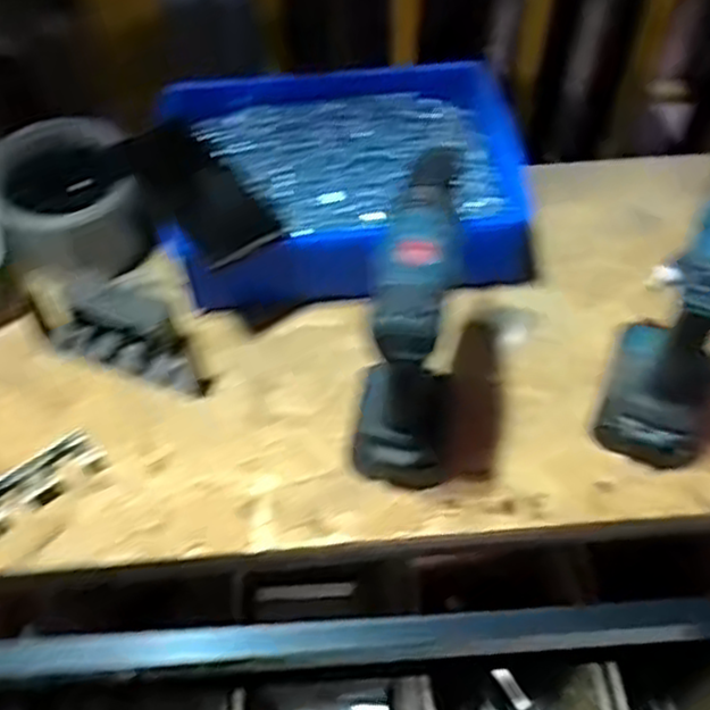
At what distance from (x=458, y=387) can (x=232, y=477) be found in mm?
195

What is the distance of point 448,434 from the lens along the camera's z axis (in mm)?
668

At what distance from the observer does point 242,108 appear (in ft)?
2.627

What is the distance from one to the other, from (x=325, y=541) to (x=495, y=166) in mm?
359

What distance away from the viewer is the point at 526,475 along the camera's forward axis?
2.167 feet

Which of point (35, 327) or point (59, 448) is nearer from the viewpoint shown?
point (59, 448)

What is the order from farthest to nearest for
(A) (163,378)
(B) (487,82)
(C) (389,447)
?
(B) (487,82) > (A) (163,378) > (C) (389,447)

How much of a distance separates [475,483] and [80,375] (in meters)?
0.331

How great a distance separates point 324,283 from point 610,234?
0.290 m

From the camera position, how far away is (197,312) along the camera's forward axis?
725 mm

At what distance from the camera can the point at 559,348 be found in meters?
0.723

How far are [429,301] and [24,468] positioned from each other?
340mm

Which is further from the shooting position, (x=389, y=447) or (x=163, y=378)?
(x=163, y=378)

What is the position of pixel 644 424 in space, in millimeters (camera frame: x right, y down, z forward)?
(213, 51, 629)

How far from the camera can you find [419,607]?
105.0 cm

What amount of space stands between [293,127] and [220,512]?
359mm

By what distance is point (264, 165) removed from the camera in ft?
2.480

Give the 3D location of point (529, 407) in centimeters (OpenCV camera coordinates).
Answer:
(14.1, 4.2, 69.3)

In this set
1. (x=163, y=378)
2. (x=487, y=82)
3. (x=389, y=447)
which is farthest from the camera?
(x=487, y=82)

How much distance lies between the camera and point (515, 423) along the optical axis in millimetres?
686

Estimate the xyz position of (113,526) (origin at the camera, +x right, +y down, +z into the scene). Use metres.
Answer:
(-0.178, 0.127, 0.633)

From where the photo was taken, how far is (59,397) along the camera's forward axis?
69.8 cm
